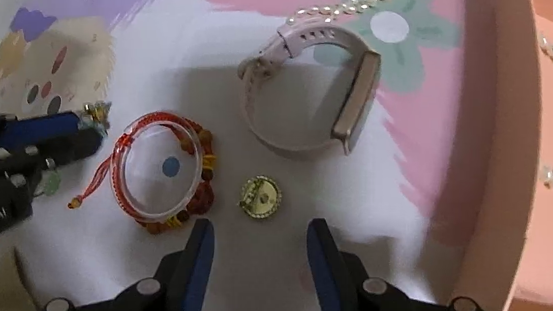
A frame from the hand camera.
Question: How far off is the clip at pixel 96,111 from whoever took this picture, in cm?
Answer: approx. 17.9 cm

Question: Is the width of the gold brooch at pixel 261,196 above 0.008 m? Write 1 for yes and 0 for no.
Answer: 1

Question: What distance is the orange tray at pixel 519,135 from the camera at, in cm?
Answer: approx. 8.5 cm

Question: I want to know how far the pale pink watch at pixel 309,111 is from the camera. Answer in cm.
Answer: approx. 14.3 cm

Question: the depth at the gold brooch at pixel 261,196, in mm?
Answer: approx. 135 mm

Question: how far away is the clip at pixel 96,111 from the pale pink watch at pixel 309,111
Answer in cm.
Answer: approx. 13.3 cm

